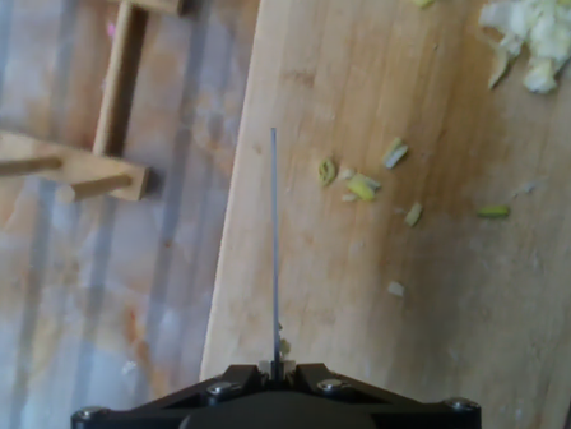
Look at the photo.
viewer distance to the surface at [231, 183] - 349 millimeters
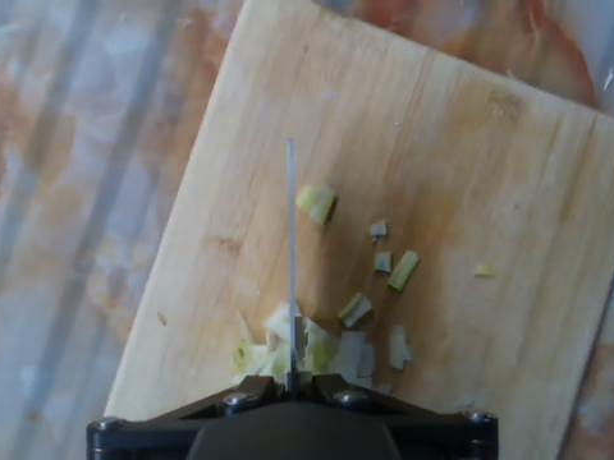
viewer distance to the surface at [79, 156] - 300 millimeters
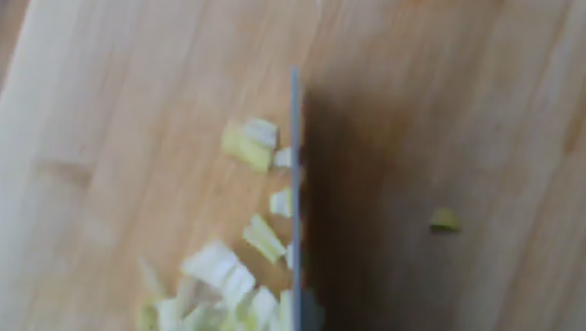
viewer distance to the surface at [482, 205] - 277 millimeters
